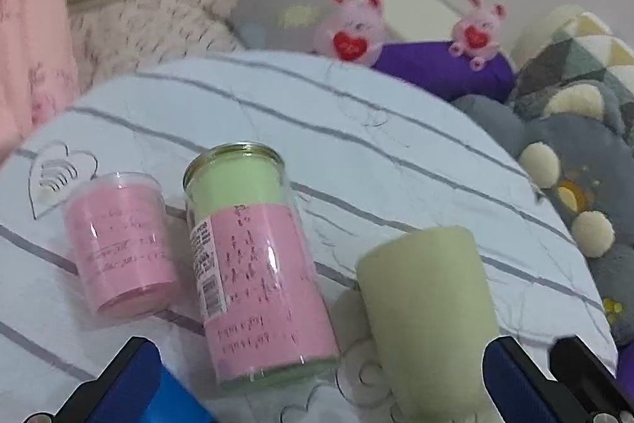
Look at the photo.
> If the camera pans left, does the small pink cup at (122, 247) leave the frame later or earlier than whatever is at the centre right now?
later
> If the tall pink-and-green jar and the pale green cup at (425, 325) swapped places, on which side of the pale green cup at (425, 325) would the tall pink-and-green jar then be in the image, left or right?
right
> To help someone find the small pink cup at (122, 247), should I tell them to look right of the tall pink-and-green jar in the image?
no
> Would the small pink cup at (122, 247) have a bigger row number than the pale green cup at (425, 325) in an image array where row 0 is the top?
no
